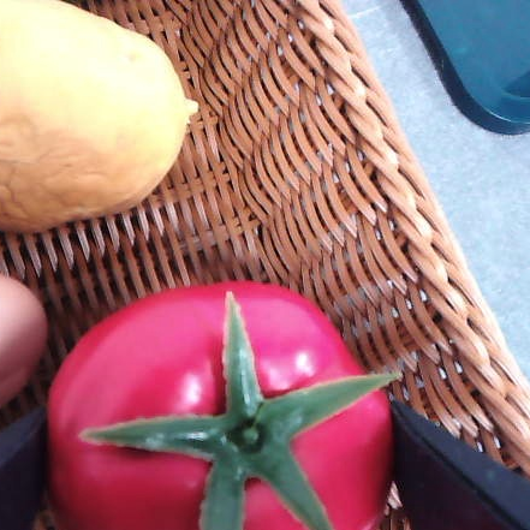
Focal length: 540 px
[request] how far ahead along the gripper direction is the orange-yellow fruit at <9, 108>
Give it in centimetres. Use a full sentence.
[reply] For the fingertips to be even with the orange-yellow fruit at <9, 108>, the arm must advance 3.5 cm.
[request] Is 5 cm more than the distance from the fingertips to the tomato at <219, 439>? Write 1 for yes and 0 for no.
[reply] 1
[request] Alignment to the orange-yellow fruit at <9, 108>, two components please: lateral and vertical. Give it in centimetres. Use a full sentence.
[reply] To aim the arm at the orange-yellow fruit at <9, 108>, jog it 5.2 cm to the left and 6.5 cm up.
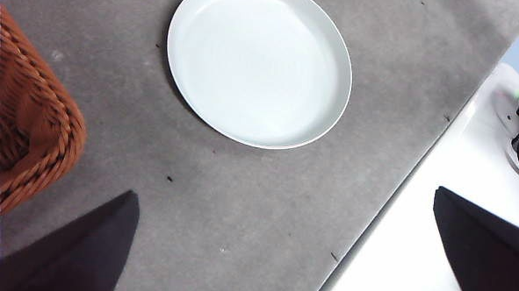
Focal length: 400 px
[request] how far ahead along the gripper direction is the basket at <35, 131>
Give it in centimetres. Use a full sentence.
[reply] For the fingertips to be even with the basket, the arm must advance 14.4 cm.
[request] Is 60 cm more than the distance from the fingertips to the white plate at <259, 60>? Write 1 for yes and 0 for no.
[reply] 1
